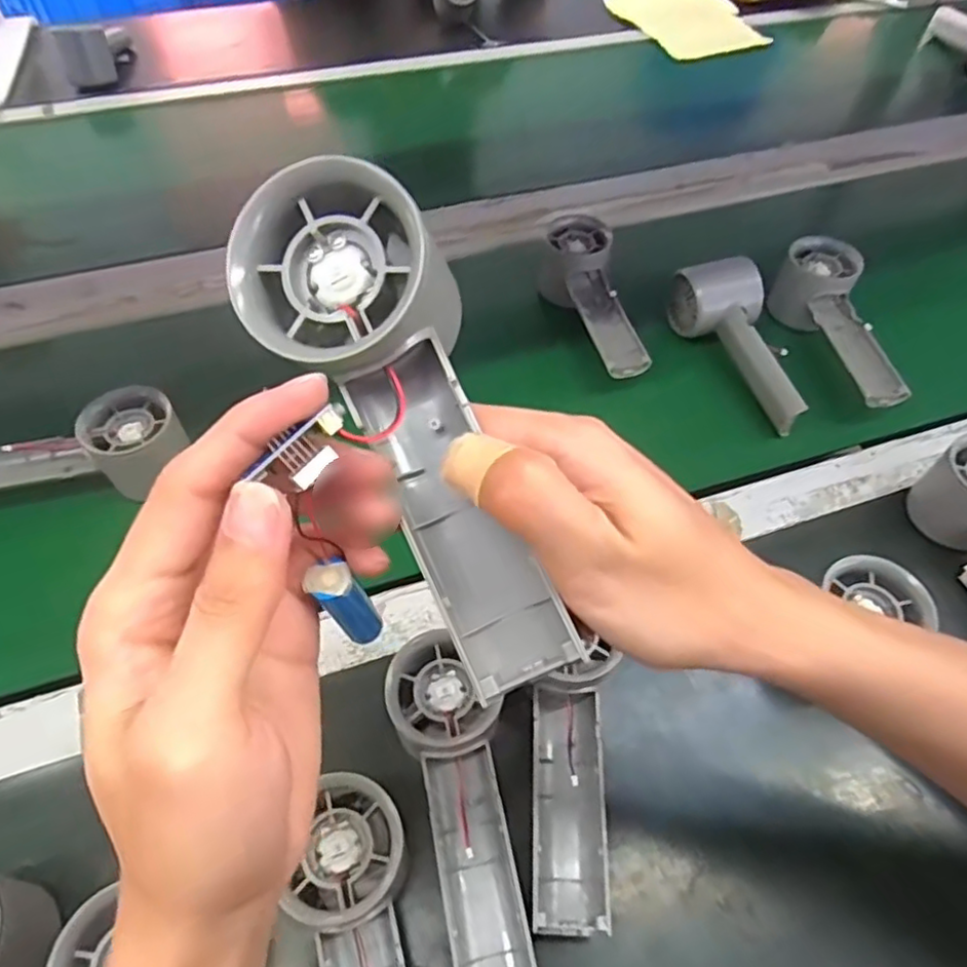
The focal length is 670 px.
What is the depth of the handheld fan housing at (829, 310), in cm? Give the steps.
Edge pixels: (810, 236), (871, 408)
Real size ≈ 14.4 cm
Size in pixels = √((871 - 810)² + (408 - 236)²) = 182 px
Distance from the camera = focal length · real size / size in pixels = 670 · 14.4 / 182 = 53.0 cm
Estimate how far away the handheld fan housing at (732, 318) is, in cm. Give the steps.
Edge pixels: (717, 260), (780, 436)
Real size ≈ 14.6 cm
Size in pixels = √((780 - 717)² + (436 - 260)²) = 187 px
Distance from the camera = focal length · real size / size in pixels = 670 · 14.6 / 187 = 52.3 cm
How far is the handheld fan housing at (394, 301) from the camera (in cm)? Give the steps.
Edge pixels: (282, 170), (535, 679)
Real size ≈ 17.3 cm
Size in pixels = √((535 - 282)² + (679 - 170)²) = 568 px
Distance from the camera = focal length · real size / size in pixels = 670 · 17.3 / 568 = 20.4 cm
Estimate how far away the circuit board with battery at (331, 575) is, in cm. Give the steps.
Edge pixels: (319, 411), (364, 645)
Real size ≈ 7.5 cm
Size in pixels = √((364 - 319)² + (645 - 411)²) = 238 px
Distance from the camera = focal length · real size / size in pixels = 670 · 7.5 / 238 = 21.1 cm
